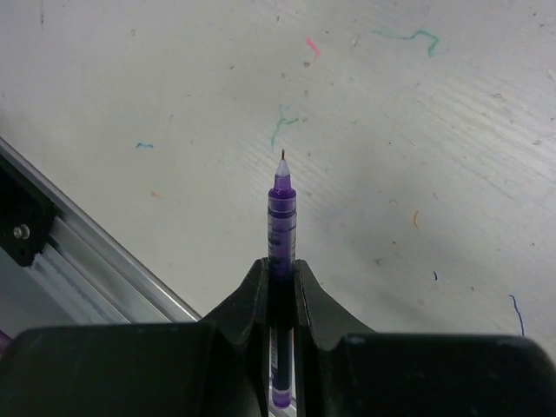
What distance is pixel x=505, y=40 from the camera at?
~162 mm
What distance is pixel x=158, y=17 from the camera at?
~232 mm
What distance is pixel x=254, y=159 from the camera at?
~219 mm
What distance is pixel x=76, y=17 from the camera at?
~259 mm
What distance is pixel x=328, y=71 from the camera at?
~195 mm
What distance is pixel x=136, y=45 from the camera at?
~242 mm
